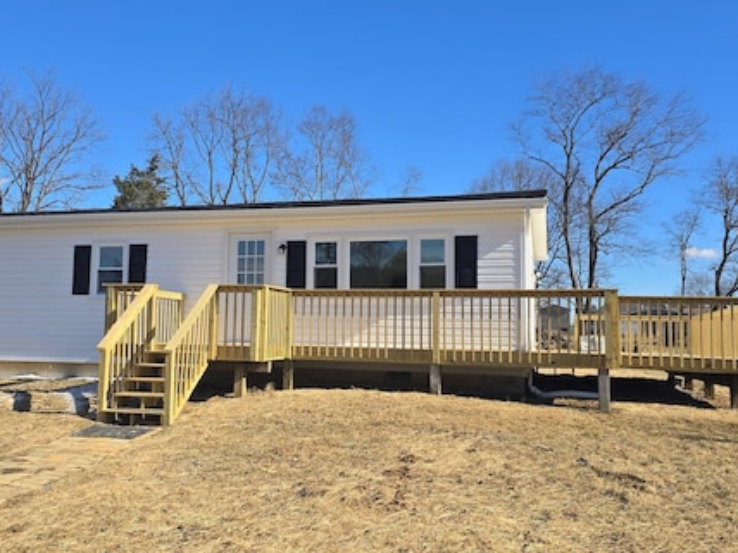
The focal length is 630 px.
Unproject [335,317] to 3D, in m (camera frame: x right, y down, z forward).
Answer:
(-0.58, 0.70, 10.58)

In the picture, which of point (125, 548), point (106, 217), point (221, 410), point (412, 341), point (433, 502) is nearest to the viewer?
point (125, 548)

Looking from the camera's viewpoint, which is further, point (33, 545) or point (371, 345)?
point (371, 345)

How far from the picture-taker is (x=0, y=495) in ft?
16.5

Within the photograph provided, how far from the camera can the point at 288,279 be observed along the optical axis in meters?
11.7

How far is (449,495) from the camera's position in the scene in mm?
5100

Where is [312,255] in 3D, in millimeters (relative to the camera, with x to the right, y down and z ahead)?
(-1062, -384, 11686)

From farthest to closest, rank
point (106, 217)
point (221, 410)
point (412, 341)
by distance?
1. point (106, 217)
2. point (412, 341)
3. point (221, 410)

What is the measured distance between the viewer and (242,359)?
30.8 feet

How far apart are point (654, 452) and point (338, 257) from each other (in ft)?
20.9

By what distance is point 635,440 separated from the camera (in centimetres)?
731

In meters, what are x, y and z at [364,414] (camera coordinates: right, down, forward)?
(-0.07, 1.76, 8.01)

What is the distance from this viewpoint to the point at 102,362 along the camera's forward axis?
7.95m

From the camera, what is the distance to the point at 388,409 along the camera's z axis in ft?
27.3

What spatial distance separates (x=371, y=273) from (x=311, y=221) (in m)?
1.49

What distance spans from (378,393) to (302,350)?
1625 millimetres

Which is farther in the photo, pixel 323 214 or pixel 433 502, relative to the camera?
pixel 323 214

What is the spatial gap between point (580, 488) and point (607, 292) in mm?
4430

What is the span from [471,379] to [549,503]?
19.1 ft

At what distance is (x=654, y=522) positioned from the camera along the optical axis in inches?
185

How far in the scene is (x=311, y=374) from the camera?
37.5 feet

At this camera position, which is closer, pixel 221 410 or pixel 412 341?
pixel 221 410

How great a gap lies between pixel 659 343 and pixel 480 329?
2685 mm
